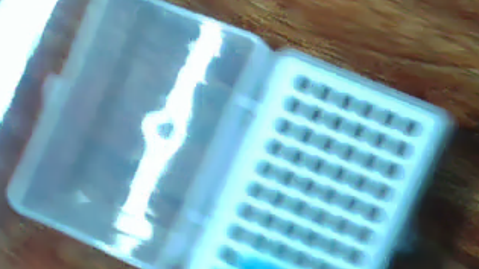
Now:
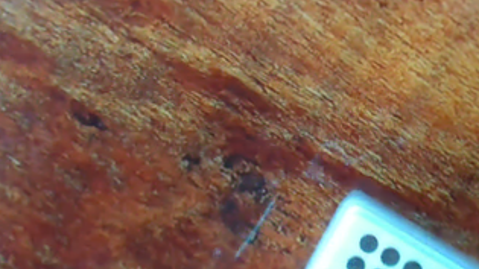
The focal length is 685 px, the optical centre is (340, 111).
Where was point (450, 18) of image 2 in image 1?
out of view
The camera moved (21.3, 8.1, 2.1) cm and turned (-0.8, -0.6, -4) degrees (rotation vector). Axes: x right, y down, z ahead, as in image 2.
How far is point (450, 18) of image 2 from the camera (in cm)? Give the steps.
In image 1: out of view, so can't triangulate
Depth by eye ≈ 34.0 cm
